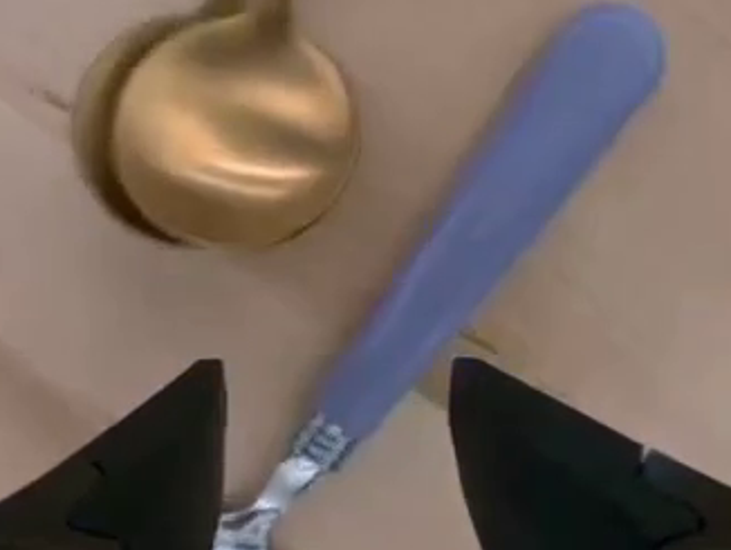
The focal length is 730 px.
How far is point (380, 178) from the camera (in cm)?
12.9
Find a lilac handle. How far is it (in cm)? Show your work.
Pixel: (595, 77)
Edges: (321, 418), (644, 13)
Span in pixels = √((644 − 321)² + (418 − 13)²) = 518 px
Real span ≈ 8.9 cm
Depth = focal length × real span / span in pixels = 730 × 8.9 / 518 = 12.5 cm
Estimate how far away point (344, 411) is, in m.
0.135
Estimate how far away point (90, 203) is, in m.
0.135
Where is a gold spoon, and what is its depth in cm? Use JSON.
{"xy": [236, 131], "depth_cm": 11.0}
